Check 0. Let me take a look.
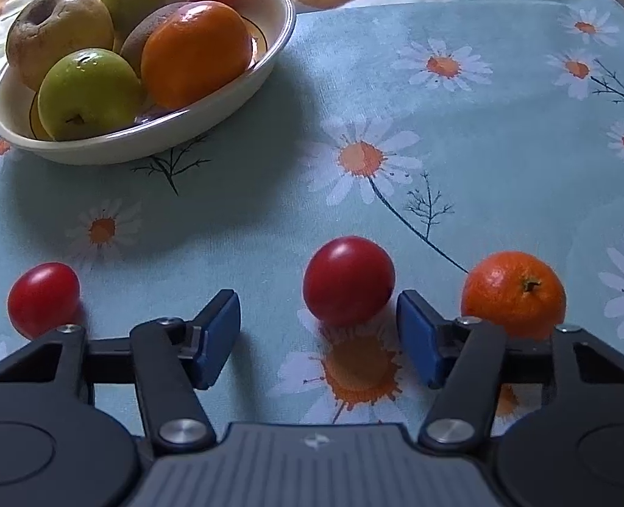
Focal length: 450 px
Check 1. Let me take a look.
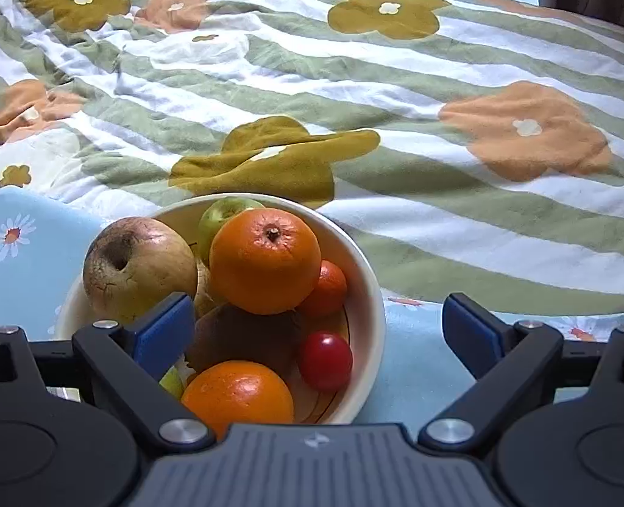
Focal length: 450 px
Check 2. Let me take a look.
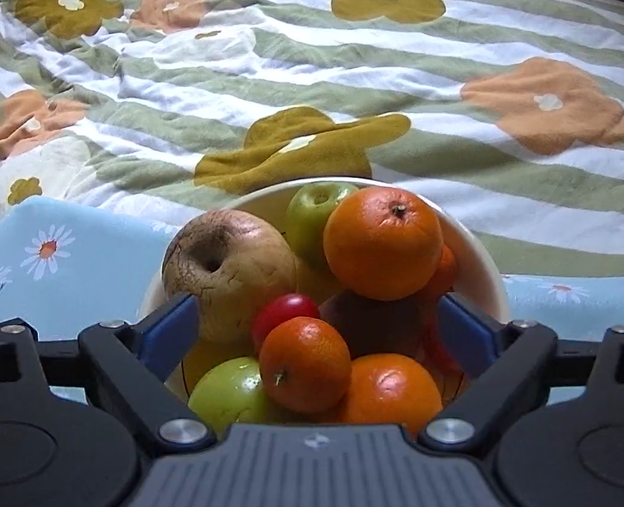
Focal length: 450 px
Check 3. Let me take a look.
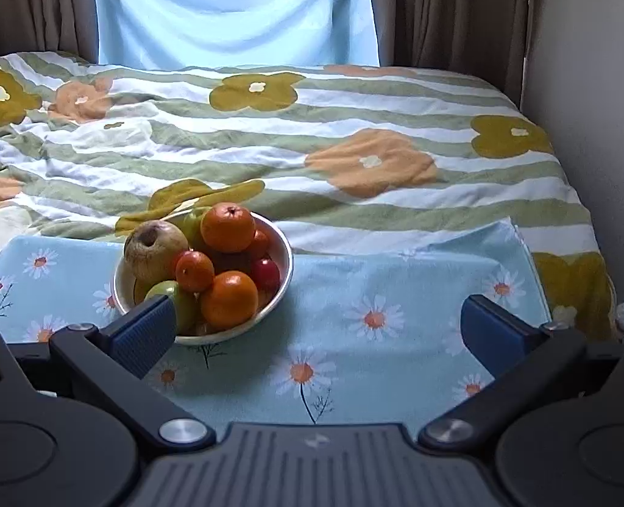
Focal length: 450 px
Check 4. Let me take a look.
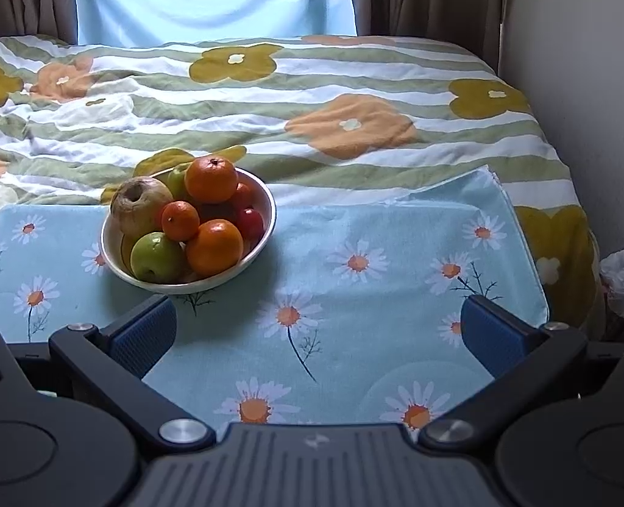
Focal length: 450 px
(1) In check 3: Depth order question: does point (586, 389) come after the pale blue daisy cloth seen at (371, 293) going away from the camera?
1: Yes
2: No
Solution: 2: No
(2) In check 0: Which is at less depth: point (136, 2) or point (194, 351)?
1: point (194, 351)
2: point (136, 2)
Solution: 1: point (194, 351)
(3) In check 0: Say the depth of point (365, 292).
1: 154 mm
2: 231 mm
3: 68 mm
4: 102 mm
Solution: 1: 154 mm
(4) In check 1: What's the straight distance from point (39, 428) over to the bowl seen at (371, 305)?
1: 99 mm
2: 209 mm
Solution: 2: 209 mm
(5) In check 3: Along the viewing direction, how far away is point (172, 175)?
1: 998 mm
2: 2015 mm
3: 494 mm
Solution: 1: 998 mm
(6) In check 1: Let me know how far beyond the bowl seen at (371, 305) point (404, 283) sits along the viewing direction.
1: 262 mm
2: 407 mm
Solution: 1: 262 mm
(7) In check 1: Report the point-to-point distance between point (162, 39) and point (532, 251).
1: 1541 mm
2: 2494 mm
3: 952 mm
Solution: 3: 952 mm
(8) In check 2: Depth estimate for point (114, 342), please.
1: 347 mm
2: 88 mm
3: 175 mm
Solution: 2: 88 mm
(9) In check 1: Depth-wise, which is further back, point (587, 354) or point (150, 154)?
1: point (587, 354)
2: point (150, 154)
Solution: 2: point (150, 154)
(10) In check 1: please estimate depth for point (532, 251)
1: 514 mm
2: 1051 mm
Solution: 1: 514 mm
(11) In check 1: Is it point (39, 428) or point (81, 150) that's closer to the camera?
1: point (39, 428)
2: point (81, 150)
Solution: 1: point (39, 428)
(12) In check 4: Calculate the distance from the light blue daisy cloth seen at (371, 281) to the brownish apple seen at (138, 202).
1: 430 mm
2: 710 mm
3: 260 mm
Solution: 3: 260 mm
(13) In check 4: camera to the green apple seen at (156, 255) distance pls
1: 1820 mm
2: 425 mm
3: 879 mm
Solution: 2: 425 mm
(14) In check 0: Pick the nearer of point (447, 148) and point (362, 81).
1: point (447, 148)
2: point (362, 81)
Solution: 1: point (447, 148)
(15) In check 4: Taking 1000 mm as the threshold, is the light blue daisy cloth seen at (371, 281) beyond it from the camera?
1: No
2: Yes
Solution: 1: No
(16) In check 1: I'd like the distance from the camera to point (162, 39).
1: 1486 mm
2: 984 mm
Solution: 2: 984 mm
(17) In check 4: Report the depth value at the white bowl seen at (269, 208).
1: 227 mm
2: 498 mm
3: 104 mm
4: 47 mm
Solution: 2: 498 mm
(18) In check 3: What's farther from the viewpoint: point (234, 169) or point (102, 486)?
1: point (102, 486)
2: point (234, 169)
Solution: 2: point (234, 169)
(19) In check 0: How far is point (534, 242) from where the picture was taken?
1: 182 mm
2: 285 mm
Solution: 1: 182 mm
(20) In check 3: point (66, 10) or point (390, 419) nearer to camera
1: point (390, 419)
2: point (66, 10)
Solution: 1: point (390, 419)
